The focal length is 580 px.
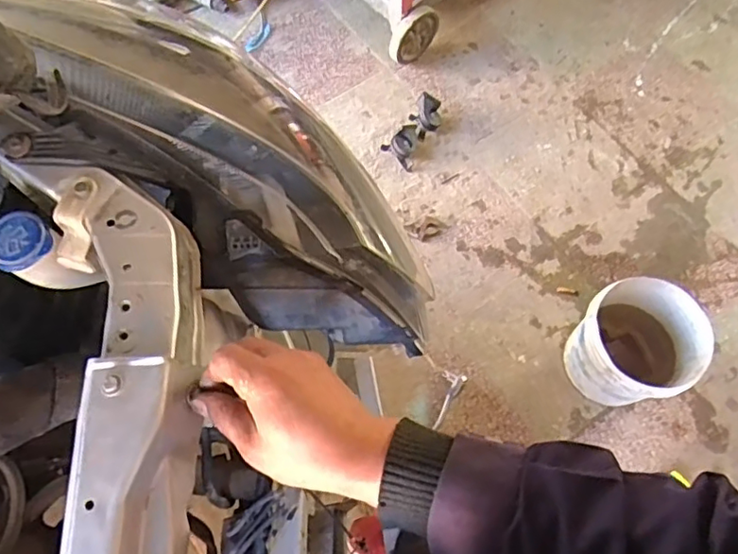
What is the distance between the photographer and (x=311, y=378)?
0.42 meters

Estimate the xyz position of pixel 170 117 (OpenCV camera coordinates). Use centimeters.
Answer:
(-18.8, -15.0, 55.1)

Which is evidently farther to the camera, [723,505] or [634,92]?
[634,92]

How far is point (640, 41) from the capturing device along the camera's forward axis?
2.00m

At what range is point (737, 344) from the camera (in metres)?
1.53

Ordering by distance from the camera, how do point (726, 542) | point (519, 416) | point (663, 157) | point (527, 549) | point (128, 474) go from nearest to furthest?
point (726, 542) < point (527, 549) < point (128, 474) < point (519, 416) < point (663, 157)

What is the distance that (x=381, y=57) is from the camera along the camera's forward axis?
198.6 centimetres

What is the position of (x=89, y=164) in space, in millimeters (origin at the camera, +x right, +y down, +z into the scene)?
(-246, -99, 514)

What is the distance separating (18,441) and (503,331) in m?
1.22

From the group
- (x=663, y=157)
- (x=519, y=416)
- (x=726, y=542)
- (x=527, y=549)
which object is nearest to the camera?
(x=726, y=542)

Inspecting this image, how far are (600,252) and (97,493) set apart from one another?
153.2cm

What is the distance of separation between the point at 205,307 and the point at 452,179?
1.30 m

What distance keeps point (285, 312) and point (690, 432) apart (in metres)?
1.27

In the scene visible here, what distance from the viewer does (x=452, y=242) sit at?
1.65 m

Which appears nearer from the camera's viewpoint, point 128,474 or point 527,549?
point 527,549

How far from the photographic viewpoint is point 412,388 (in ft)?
4.85

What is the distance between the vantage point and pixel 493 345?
5.000 feet

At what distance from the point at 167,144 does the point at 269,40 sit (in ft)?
5.20

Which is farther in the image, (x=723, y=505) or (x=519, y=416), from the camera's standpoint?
(x=519, y=416)

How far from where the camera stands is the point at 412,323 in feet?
1.97

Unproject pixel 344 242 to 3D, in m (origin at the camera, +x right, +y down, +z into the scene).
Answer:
(-0.023, -0.032, 0.550)

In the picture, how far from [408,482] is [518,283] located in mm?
1287

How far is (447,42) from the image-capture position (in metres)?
1.95
